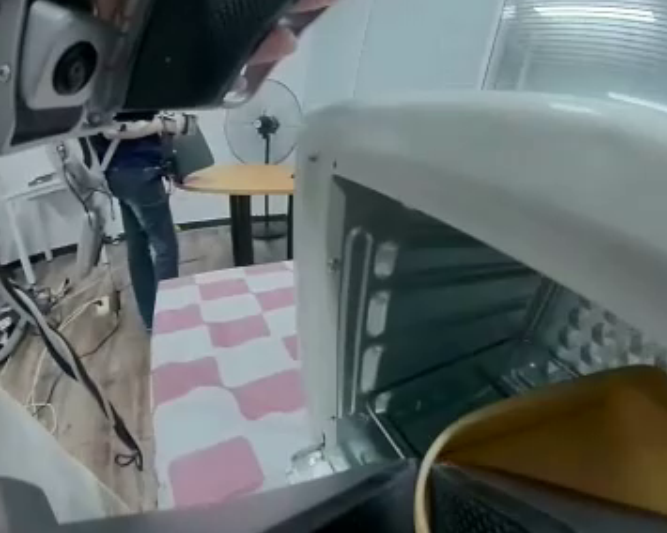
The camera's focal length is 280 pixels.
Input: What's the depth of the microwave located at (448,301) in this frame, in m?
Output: 0.181 metres
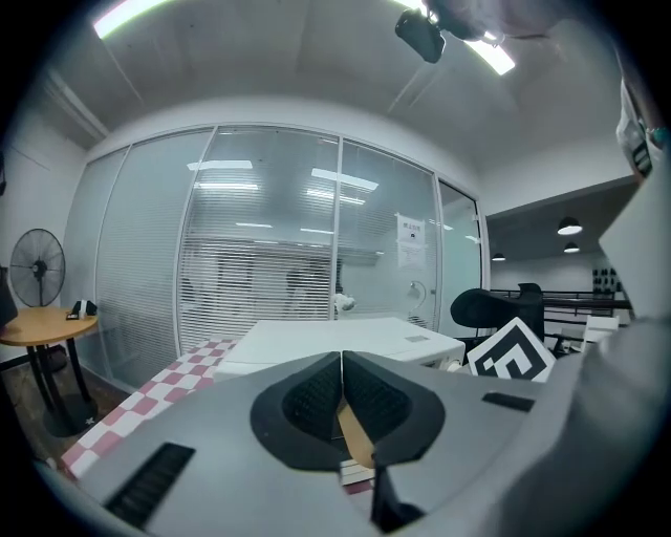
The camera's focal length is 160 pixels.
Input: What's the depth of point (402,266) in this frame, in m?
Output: 1.232 metres
